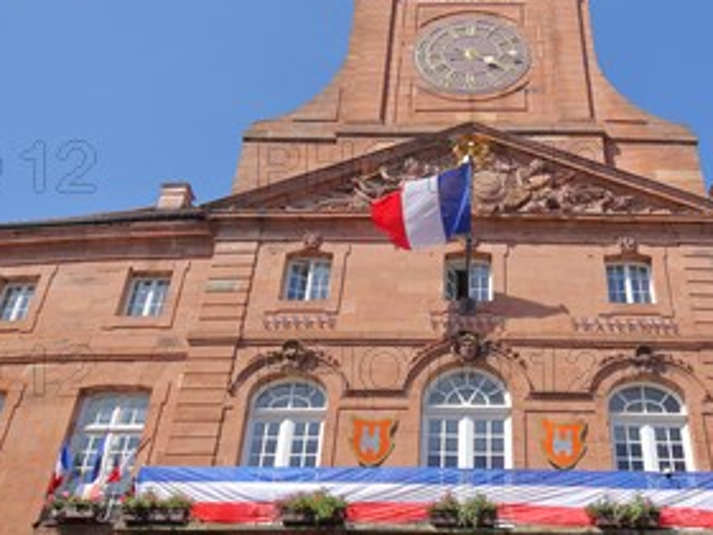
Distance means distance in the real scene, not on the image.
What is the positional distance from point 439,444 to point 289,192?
22.9 feet

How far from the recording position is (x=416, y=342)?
19.8 meters

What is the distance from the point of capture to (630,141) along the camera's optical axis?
76.1 feet

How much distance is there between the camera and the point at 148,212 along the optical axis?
23.9 m

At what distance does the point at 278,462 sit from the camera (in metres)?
18.8

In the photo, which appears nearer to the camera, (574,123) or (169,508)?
(169,508)

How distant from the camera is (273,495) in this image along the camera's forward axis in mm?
16518

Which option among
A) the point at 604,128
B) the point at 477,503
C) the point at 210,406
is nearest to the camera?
the point at 477,503

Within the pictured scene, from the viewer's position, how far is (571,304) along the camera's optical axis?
65.7 ft

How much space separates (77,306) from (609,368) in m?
11.6

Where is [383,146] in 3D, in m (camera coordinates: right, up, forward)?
(0.65, 2.85, 23.10)

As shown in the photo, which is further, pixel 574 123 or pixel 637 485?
pixel 574 123

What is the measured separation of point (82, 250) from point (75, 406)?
14.2 ft

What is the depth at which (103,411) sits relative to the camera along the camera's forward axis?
825 inches

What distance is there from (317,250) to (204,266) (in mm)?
2677

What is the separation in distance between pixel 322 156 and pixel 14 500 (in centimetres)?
984

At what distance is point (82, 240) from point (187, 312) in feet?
11.7

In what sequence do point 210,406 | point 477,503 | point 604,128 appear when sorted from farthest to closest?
point 604,128, point 210,406, point 477,503

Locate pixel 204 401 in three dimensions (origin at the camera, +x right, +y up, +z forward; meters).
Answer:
(-2.85, -2.56, 19.63)

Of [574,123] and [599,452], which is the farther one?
[574,123]

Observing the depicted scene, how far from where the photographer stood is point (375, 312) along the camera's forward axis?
20481 millimetres

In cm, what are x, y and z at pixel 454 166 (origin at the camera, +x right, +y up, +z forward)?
(221, 226, 2186)

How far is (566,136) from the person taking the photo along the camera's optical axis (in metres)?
23.1
